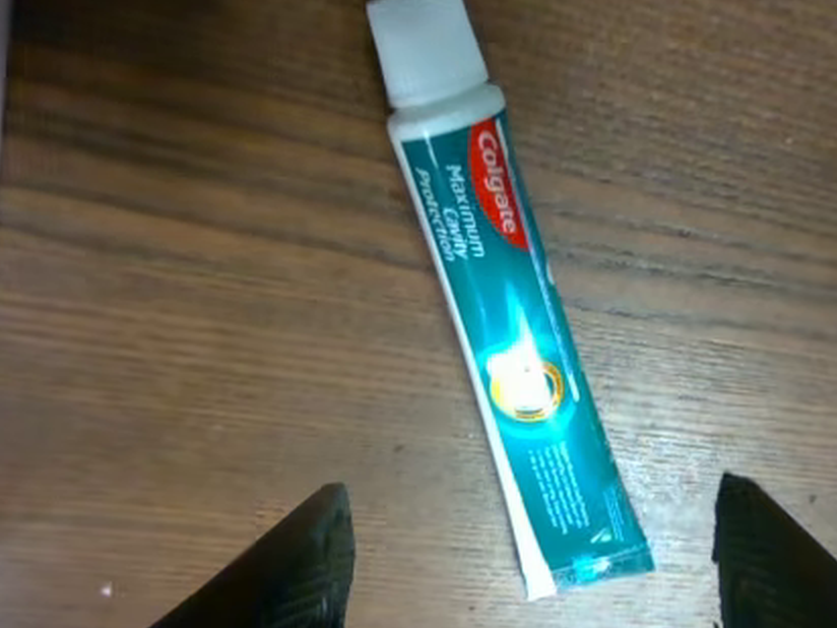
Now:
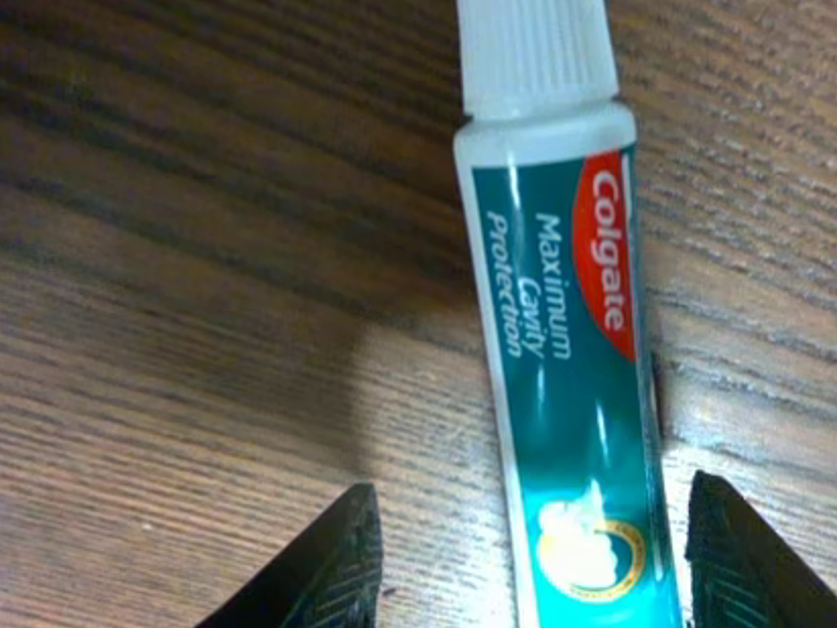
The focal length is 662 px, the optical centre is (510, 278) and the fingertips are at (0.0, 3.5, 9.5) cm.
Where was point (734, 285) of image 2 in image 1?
[603, 192]
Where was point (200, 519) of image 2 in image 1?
[254, 416]
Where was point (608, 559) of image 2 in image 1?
[538, 389]
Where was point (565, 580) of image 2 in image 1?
[512, 409]
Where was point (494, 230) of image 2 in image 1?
[422, 180]
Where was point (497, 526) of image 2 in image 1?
[465, 389]
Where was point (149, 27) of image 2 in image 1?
[164, 76]
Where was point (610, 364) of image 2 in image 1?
[512, 256]
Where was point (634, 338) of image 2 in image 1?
[526, 236]
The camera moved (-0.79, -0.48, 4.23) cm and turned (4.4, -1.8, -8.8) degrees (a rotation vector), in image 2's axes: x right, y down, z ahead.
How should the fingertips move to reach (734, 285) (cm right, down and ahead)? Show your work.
Same point in image 1: (603, 192)
Lens distortion: small
With the camera's turn undone = (603, 192) rotated by (-4.4, 1.8, 8.8) degrees = (632, 260)
Disparity in x = 632 − 734 = -102 px
Pixels from centre = 632 − 510 = 122 px
Depth = (focal length × move right − pixels from centre × move ahead) / disparity = (662 × (-0.79) − 122 × 4.23) / (-102) = (-522.98 − 516.06) / (-102) = -1039.04 / (-102) = 10.2 cm
Right of the camera = (x − centre x) × depth / focal length = (734 − 510) × 10.2 / 662 = 3.5 cm
Down from the camera = (y − centre y) × depth / focal length = (285 − 278) × 10.2 / 662 = 0.1 cm
Offset = (right, down, depth) − fingertips = (3.5, 0.1, 10.2) − (0.0, 3.5, 9.5) = (3.5, -3.4, 0.7) cm
Between the fingers? no
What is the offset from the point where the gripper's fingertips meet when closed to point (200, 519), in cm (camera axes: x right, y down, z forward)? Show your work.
Same point in image 1: (254, 416)
Lens distortion: small
With the camera's turn undone = (254, 416) rotated by (-4.4, 1.8, 8.8) degrees = (252, 428)
Disparity in y = 428 − 519 = -91 px
Pixels from centre = 428 − 278 = 150 px
Depth = (focal length × move down − pixels from centre × move ahead) / disparity = (662 × (-0.48) − 150 × 4.23) / (-91) = (-317.76 − 634.5) / (-91) = -952.26 / (-91) = 10.5 cm
Right of the camera = (x − centre x) × depth / focal length = (200 − 510) × 10.5 / 662 = -4.9 cm
Down from the camera = (y − centre y) × depth / focal length = (519 − 278) × 10.5 / 662 = 3.8 cm
Offset = (right, down, depth) − fingertips = (-4.9, 3.8, 10.5) − (0.0, 3.5, 9.5) = (-4.9, 0.3, 1.0) cm
Between the fingers? maybe
